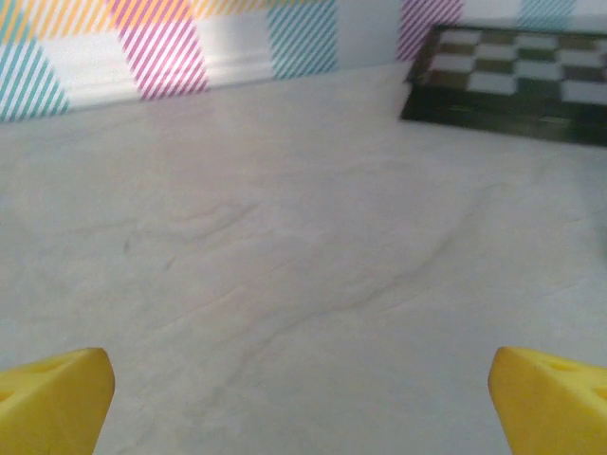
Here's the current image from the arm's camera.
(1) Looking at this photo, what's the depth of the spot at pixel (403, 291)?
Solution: 0.240 m or so.
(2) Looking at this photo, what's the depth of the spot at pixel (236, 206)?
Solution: 0.310 m or so.
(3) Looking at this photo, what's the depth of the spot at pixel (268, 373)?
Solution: 0.207 m or so.
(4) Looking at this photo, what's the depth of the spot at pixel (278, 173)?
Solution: 0.338 m or so.
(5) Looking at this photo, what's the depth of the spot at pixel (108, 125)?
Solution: 0.425 m or so.
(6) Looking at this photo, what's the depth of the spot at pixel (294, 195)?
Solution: 0.315 m or so.
